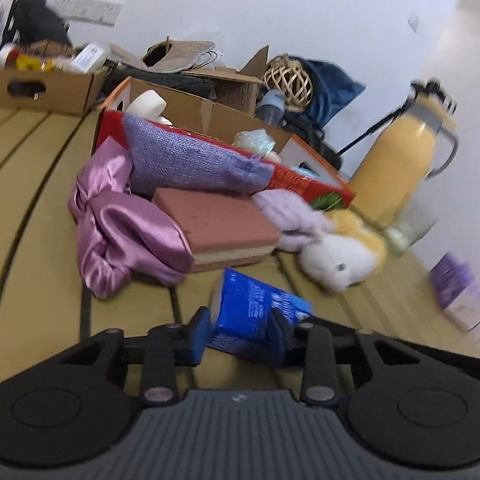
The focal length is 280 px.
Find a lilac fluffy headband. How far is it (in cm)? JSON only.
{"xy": [290, 218], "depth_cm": 26.7}
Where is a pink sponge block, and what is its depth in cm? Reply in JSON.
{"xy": [219, 229], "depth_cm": 21.2}
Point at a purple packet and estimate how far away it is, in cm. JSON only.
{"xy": [456, 284], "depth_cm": 38.3}
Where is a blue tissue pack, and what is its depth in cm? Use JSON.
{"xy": [253, 314], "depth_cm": 16.0}
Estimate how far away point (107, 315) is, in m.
0.148
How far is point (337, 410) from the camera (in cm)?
5.6
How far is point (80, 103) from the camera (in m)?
0.323
